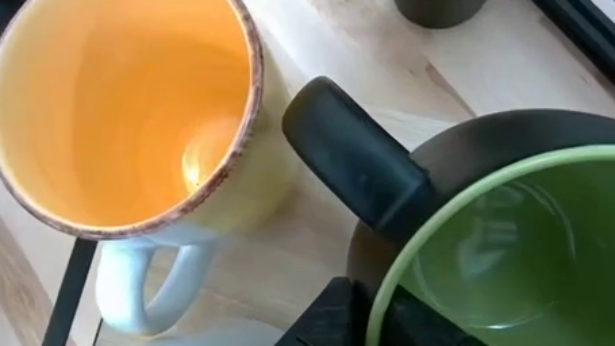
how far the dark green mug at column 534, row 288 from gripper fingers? Approx. 8.2 centimeters.
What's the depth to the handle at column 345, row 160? Approx. 9.7 centimeters.
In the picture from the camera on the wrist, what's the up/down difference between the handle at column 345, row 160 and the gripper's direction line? Up 3.4 centimeters.
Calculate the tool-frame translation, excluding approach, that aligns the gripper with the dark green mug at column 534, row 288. Right 6.5 centimeters, then down 2.2 centimeters.
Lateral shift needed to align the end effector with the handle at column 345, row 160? Left 0.6 centimeters.
